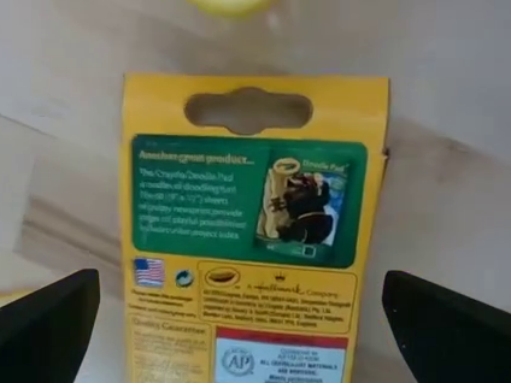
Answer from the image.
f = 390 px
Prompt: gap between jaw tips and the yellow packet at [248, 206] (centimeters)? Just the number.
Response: 2.3

